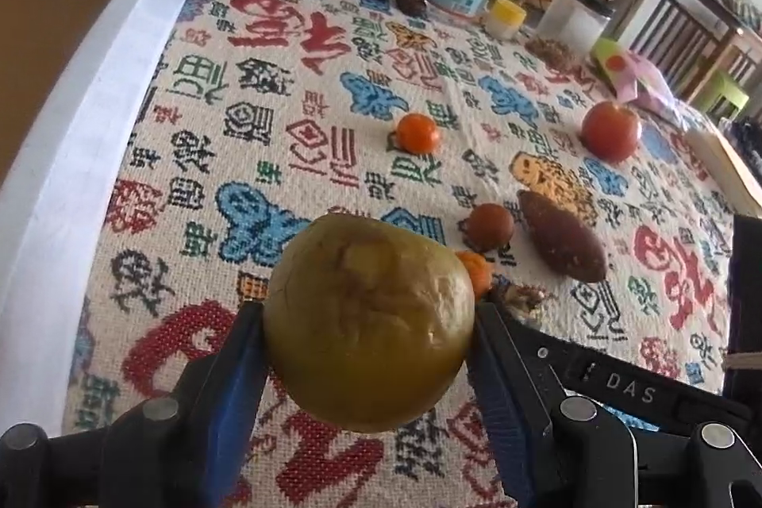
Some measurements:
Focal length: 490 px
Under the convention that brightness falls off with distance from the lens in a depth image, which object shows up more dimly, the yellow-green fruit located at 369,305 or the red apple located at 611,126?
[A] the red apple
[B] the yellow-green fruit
[A] the red apple
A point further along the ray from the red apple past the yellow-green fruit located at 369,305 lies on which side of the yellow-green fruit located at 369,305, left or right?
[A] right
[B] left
[B] left
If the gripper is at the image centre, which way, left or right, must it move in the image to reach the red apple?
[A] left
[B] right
[B] right
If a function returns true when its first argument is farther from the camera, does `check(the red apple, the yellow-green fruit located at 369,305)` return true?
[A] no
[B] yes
[B] yes
